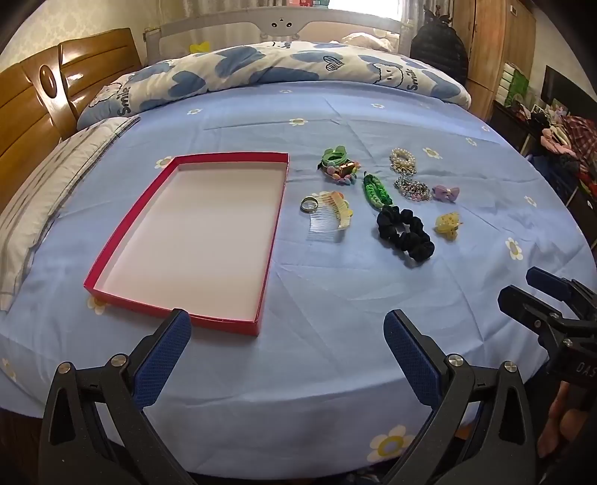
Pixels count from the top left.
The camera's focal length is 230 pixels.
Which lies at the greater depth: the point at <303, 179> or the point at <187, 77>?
The point at <187, 77>.

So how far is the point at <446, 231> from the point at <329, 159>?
22.6 cm.

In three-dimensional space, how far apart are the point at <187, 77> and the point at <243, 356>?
94.2 cm.

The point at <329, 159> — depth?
37.6 cm.

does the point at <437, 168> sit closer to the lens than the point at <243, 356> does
Nope.

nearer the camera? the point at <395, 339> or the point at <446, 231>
The point at <395, 339>.

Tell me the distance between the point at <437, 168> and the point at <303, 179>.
29.8 cm.

